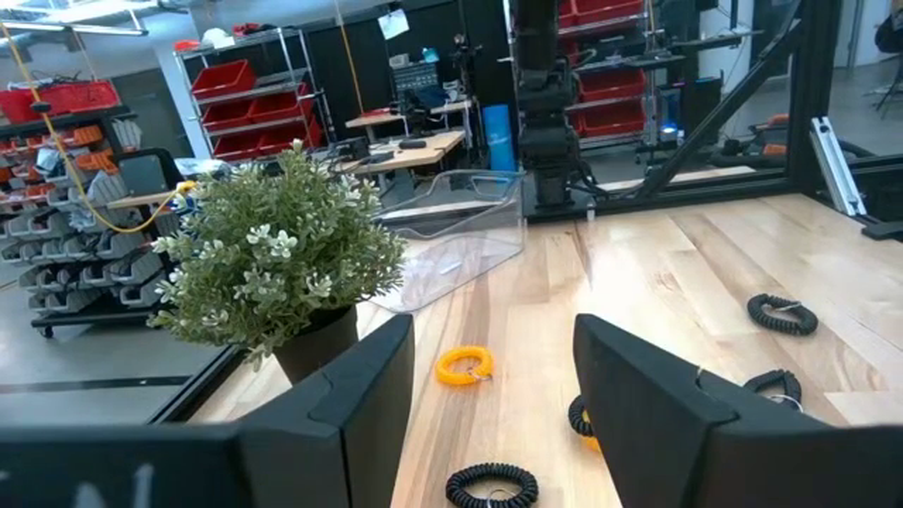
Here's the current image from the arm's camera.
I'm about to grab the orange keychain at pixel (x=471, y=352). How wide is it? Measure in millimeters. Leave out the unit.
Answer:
54
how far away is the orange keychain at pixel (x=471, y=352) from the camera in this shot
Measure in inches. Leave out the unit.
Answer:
17.6
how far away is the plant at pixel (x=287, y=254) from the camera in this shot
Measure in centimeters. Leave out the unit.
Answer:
31.5
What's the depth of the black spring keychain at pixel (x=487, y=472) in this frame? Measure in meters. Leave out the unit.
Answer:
0.314
